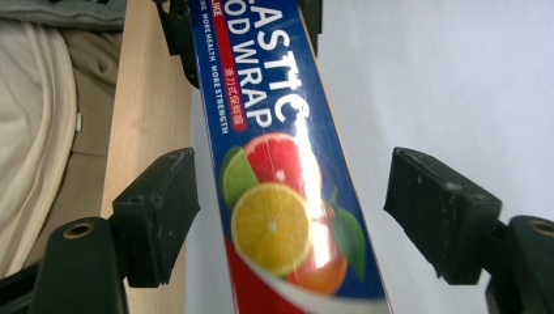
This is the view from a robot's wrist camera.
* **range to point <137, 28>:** 27.6 centimeters
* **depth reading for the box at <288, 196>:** 9.8 centimeters
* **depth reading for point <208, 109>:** 11.0 centimeters
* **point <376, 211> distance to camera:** 20.2 centimeters
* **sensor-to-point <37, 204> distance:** 21.4 centimeters
